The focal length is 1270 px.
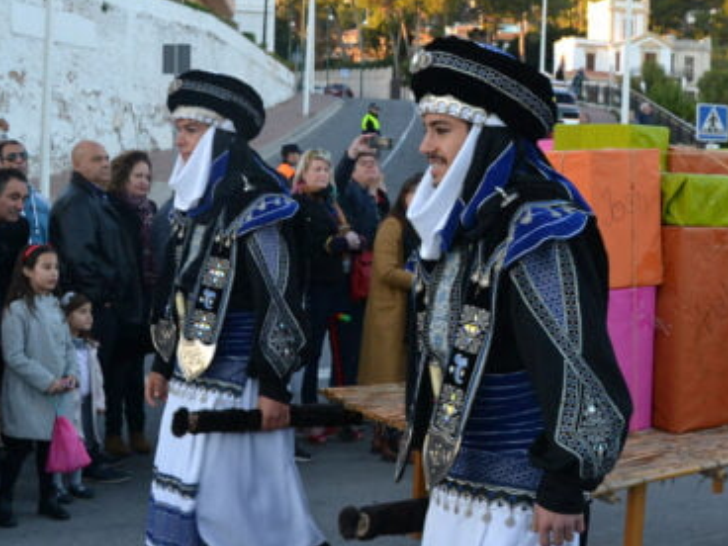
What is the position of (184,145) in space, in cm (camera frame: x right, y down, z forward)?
(-68, -49, 501)

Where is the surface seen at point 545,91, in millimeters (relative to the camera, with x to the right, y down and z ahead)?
(491, -492, 3420)

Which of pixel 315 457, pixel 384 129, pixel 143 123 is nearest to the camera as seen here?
pixel 315 457

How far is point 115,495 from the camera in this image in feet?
25.3

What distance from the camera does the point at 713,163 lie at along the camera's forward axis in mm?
5484

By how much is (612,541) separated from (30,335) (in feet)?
11.1

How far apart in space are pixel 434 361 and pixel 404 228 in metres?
5.44

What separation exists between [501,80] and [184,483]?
2.17 m

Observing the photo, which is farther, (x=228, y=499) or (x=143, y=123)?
(x=143, y=123)

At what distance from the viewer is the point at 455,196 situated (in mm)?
3375

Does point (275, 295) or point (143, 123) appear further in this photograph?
point (143, 123)

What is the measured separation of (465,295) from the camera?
133 inches

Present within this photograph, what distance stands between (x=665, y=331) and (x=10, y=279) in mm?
4608

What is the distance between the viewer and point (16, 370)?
7.14 m

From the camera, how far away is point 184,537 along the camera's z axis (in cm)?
478

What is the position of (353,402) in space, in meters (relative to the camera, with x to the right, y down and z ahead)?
(-0.04, 0.54, 5.35)

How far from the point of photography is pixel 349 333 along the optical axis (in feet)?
31.7

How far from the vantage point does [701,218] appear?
497 centimetres

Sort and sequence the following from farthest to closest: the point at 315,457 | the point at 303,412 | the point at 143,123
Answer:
1. the point at 143,123
2. the point at 315,457
3. the point at 303,412

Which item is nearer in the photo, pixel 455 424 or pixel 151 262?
pixel 455 424

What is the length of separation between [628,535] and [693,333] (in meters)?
0.91

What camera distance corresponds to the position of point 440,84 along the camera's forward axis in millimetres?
3368

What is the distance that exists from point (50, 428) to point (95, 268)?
1472 millimetres
